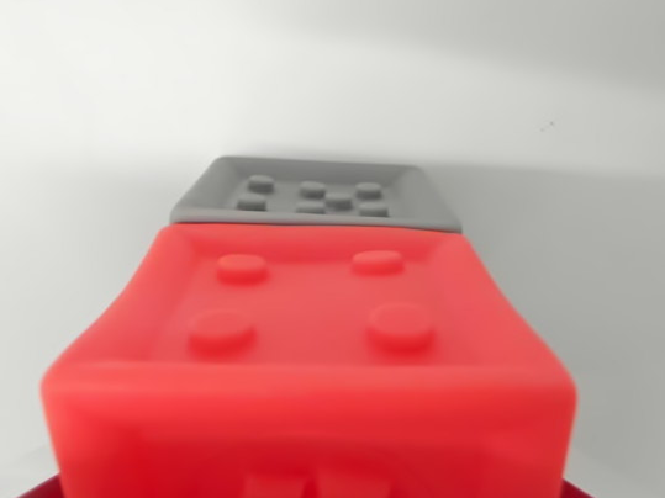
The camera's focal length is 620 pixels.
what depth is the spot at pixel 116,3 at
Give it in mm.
148
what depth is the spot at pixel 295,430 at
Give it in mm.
67
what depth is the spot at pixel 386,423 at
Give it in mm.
67
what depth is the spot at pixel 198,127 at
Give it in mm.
157
